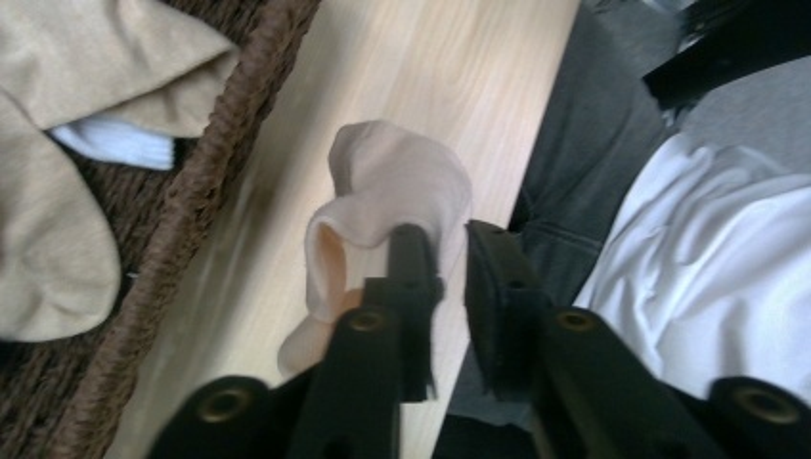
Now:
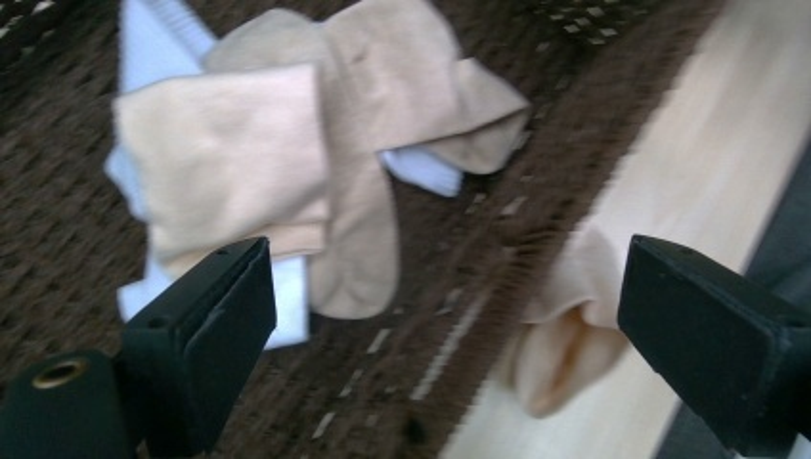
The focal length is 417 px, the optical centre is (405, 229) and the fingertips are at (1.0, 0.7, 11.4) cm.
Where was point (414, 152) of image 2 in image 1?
[101, 123]
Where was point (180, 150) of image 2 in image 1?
out of view
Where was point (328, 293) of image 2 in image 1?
[22, 315]
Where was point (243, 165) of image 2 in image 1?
out of view
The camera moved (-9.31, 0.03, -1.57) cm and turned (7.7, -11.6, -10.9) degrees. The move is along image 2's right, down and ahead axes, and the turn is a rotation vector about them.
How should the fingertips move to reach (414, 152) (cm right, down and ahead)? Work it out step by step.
Same point in image 1: (101, 123)
Lens distortion: small
Corrected for the turn = (101, 123) rotated by (-7.7, 11.6, 10.9) degrees = (238, 149)
Disparity in x = 238 - 414 = -176 px
Pixels from centre = 238 - 405 = -167 px
Depth = (focal length * move right - pixels from centre * move ahead) / disparity = (417 * (-9.31) - (-167) * (-1.57)) / (-176) = (-3882.27 - 262.19) / (-176) = -4144.46 / (-176) = 23.5 cm
Right of the camera = (x - centre x) * depth / focal length = (414 - 405) * 23.5 / 417 = 0.5 cm
Down from the camera = (y - centre y) * depth / focal length = (152 - 229) * 23.5 / 417 = -4.3 cm
From the fingertips = (right, down, depth) - fingertips = (0.5, -4.3, 23.5) - (1.0, 0.7, 11.4) = (-0.5, -5.0, 12.1) cm
Is that point where the fingertips would close? no
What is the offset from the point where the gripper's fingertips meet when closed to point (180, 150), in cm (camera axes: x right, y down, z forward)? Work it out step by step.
Same point in image 1: out of view, so can't triangulate
Depth: about 17.0 cm
Right of the camera: about -9.3 cm
Down from the camera: about -3.3 cm
From the fingertips = (right, down, depth) - fingertips = (-9.3, -3.3, 17.0) - (1.0, 0.7, 11.4) = (-10.3, -4.0, 5.6) cm
Is that point where the fingertips would close? no
